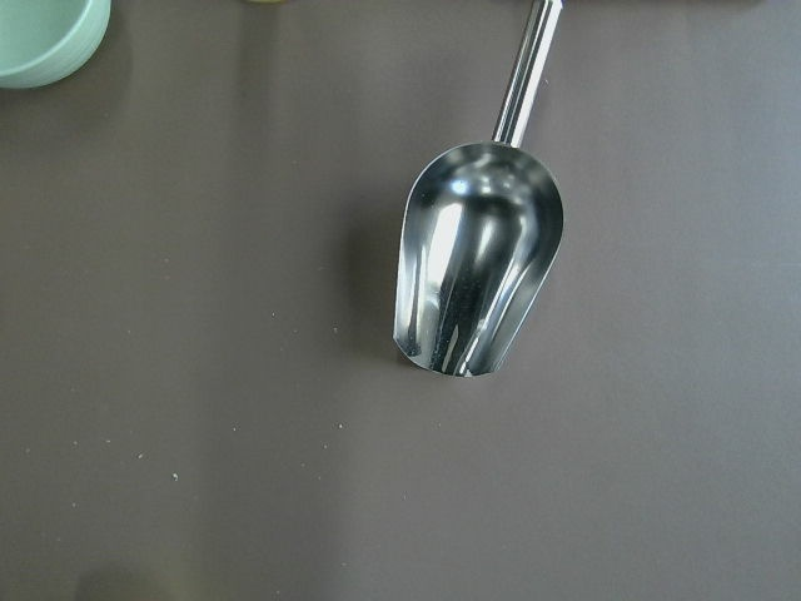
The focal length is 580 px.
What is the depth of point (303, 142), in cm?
40.2
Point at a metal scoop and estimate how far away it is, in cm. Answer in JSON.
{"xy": [482, 222], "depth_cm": 37.2}
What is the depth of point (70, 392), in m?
0.39
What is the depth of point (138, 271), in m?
0.40
